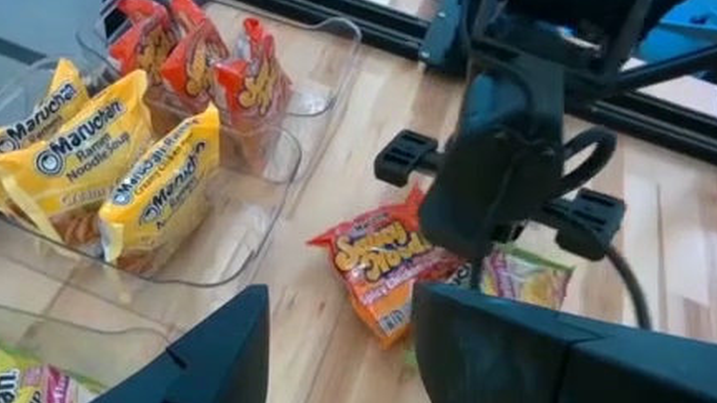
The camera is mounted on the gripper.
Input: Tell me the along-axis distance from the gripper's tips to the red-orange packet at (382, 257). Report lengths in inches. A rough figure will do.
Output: 13
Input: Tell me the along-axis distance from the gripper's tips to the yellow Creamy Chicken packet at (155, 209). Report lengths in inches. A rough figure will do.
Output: 11
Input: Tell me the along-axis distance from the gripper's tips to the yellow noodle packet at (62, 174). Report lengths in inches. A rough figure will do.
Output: 13
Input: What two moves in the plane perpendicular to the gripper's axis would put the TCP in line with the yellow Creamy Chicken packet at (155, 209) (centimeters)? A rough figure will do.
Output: 11 to the left; 8 down
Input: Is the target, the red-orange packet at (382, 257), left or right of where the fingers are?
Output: right
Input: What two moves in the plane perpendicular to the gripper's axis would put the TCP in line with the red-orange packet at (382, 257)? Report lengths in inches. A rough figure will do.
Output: 3 to the right; 6 down
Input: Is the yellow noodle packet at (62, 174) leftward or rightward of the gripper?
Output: left
